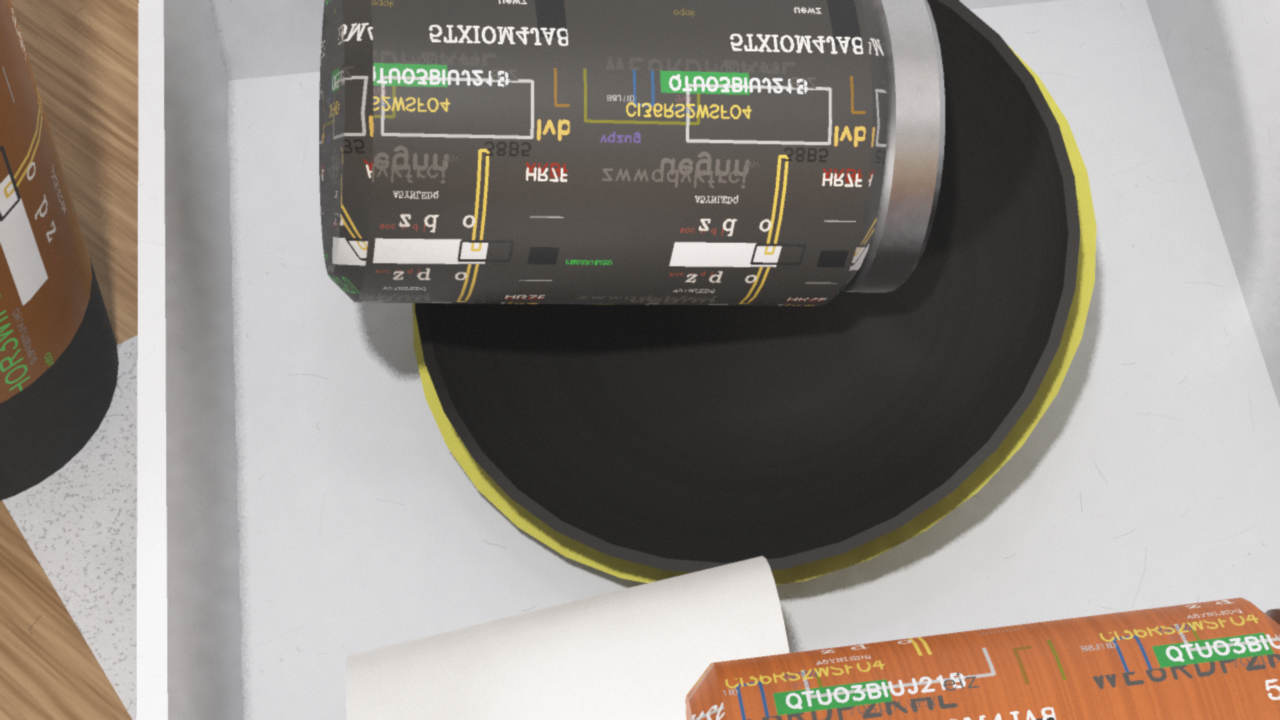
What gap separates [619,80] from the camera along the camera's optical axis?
0.58 meters

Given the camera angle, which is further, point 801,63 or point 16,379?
point 16,379

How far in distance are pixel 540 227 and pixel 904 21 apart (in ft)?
0.34

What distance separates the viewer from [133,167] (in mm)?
750

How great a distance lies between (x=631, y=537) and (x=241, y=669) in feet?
0.35

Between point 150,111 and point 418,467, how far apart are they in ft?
0.43

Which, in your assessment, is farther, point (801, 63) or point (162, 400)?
point (801, 63)

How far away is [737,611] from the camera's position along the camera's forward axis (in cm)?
56.0

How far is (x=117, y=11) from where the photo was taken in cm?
78.8

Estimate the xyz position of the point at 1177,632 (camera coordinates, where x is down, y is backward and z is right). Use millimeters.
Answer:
(54, -491, 106)

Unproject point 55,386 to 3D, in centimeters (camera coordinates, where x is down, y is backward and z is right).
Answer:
(0.7, -66.3, -15.6)

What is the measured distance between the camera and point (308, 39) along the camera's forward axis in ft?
2.48

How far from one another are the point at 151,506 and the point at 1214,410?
30.6cm

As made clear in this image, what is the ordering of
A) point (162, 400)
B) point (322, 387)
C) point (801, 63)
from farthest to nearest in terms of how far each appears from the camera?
point (322, 387)
point (801, 63)
point (162, 400)

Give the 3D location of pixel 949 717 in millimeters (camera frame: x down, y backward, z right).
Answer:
(68, -476, 59)

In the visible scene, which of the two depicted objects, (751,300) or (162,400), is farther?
(751,300)

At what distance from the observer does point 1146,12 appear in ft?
2.55

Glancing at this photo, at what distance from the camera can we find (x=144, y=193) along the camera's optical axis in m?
0.59

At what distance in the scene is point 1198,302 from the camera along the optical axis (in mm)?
710

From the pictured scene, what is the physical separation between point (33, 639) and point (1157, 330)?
0.32 metres

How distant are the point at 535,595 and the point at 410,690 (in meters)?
0.10

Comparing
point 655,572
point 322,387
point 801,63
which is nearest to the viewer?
point 801,63

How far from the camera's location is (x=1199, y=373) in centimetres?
69.5
